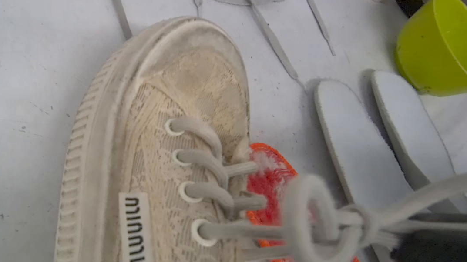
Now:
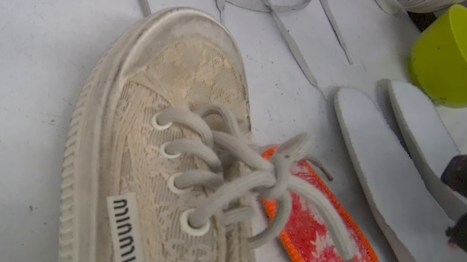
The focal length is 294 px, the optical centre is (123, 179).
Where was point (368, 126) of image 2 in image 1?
[348, 119]
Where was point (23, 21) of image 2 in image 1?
out of view
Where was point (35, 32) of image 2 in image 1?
[5, 38]
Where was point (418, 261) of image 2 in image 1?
hidden
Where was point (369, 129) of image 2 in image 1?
[349, 122]
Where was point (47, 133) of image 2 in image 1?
[18, 140]
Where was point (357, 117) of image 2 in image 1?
[337, 111]
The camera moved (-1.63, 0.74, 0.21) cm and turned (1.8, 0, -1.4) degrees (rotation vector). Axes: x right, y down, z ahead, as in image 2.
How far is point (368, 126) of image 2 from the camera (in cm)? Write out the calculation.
Match in image 1: (348, 119)
Lens distortion: small
Corrected for the turn = (348, 119) rotated by (-1.8, 0, 1.4) degrees = (348, 134)
Disparity in x = 348 - 368 = -20 px
Pixels from centre = 348 - 123 = 225 px
Depth = (focal length * move right - pixels from centre * move ahead) / disparity = (294 * (-1.63) - 225 * 0.21) / (-20) = (-479.22 - 47.25) / (-20) = -526.47 / (-20) = 26.3 cm
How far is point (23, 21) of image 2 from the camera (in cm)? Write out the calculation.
Match in image 1: out of view, so can't triangulate
Depth by eye ~ 17.4 cm
